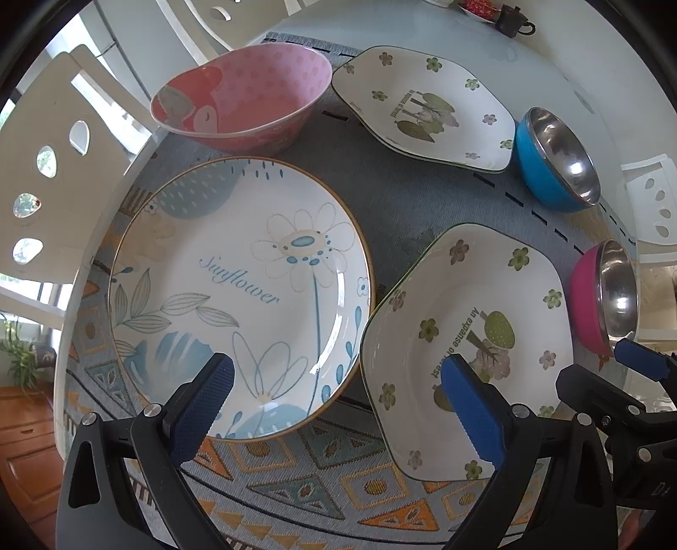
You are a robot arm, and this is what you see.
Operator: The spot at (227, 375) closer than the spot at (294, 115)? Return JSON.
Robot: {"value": true}
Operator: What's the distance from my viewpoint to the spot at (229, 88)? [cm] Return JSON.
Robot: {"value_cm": 19.1}
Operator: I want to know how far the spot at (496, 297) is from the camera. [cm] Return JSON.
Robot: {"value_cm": 19.1}
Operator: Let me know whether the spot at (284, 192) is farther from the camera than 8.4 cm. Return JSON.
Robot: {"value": true}
